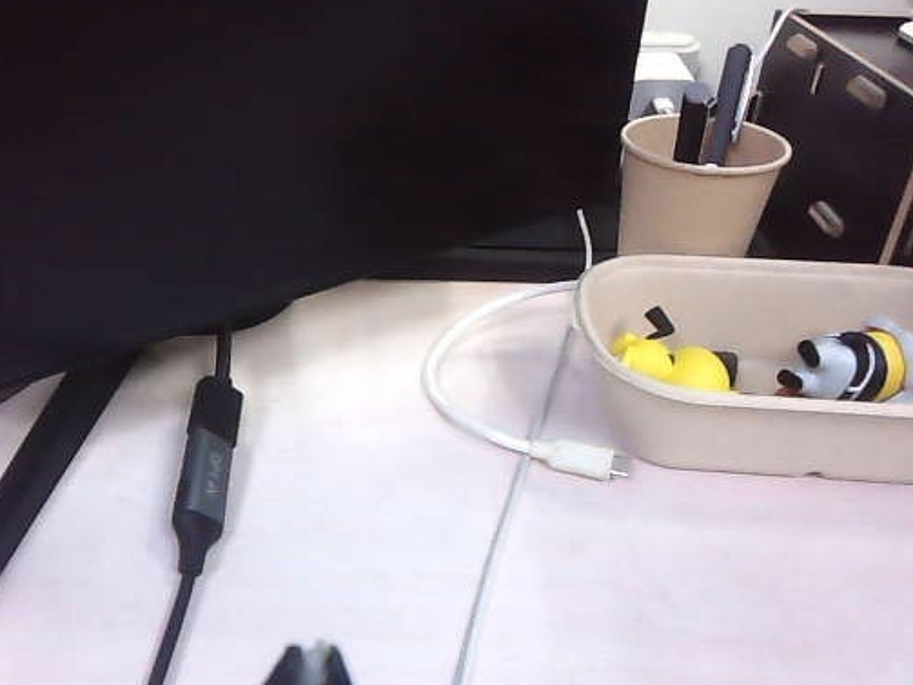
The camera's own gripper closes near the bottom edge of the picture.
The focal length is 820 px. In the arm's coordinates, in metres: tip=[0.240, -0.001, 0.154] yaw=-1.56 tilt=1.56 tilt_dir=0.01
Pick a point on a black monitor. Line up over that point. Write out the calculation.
Black monitor: at (218, 104)
Where the gripper would land: below the picture
Offset right in the picture ~ -0.055 m
Offset up in the picture ~ 0.229 m
Picture right, in the arm's axes = (cos(yaw), sin(yaw)) = (cos(-1.56), sin(-1.56)) = (0.011, -1.000)
Picture up, in the arm's axes = (-sin(yaw), cos(yaw)) = (1.000, 0.011)
Move = offset right * picture right + offset up * picture up = -0.055 * (0.011, -1.000) + 0.229 * (1.000, 0.011) = (0.228, 0.058) m
Target = tip + move = (0.240, -0.001) + (0.228, 0.058) = (0.468, 0.057) m
Length of the move = sqrt(0.228**2 + 0.058**2) = 0.235 m
Already lined up (within 0.02 m)? 0.235 >= 0.02, so no
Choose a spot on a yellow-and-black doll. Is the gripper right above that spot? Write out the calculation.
Yellow-and-black doll: at (668, 362)
Where the gripper would land: below the picture
Offset right in the picture ~ 0.124 m
Offset up in the picture ~ 0.233 m
Picture right, in the arm's axes = (cos(yaw), sin(yaw)) = (cos(-1.56), sin(-1.56)) = (0.011, -1.000)
Picture up, in the arm's axes = (-sin(yaw), cos(yaw)) = (1.000, 0.011)
Move = offset right * picture right + offset up * picture up = 0.124 * (0.011, -1.000) + 0.233 * (1.000, 0.011) = (0.234, -0.121) m
Target = tip + move = (0.240, -0.001) + (0.234, -0.121) = (0.474, -0.122) m
Length of the move = sqrt(0.234**2 + (-0.121)**2) = 0.263 m
Lined up (within 0.02 m)? 0.263 >= 0.02, so no
